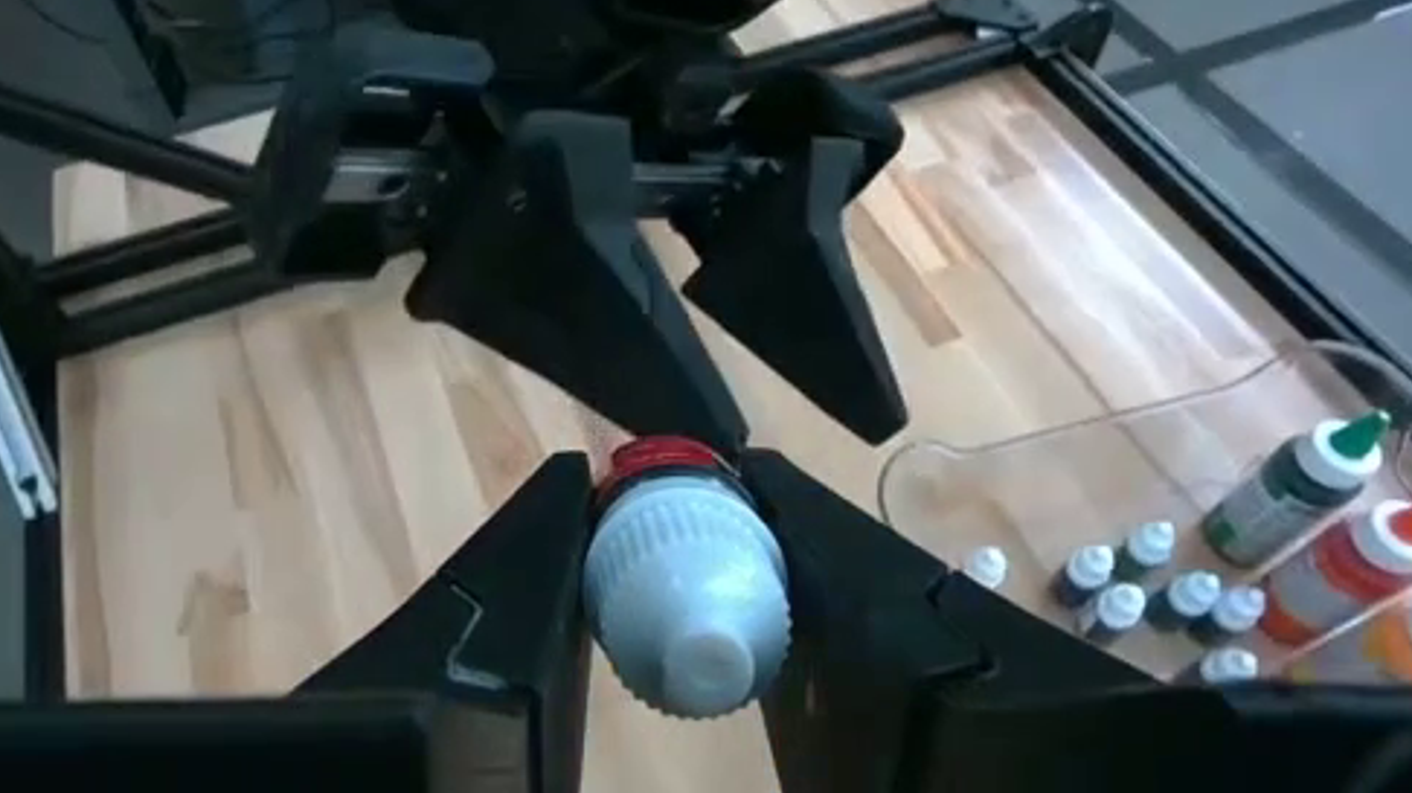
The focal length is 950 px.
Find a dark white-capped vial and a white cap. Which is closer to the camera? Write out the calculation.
Dark white-capped vial: pixel (1082, 576), depth ≈ 45.2 cm
White cap: pixel (684, 567), depth ≈ 7.4 cm
Depths: 7.4 < 45.2
Answer: white cap
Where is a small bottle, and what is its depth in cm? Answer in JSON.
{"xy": [1372, 553], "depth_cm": 38.0}
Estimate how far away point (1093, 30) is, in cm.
67.5
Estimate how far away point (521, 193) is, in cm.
18.2
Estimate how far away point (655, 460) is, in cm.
9.9
